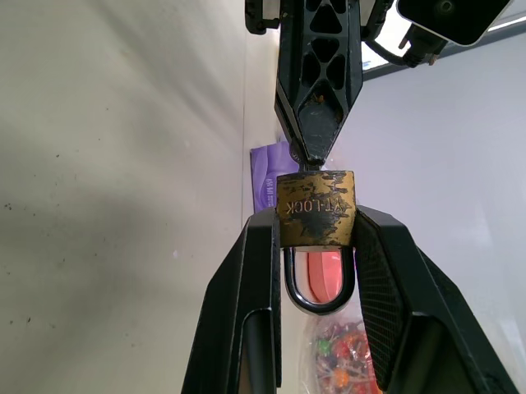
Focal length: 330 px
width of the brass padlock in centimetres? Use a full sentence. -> The width across the brass padlock works out to 2 centimetres.
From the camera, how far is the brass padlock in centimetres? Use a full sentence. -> The camera's distance to the brass padlock comes out to 9 centimetres.
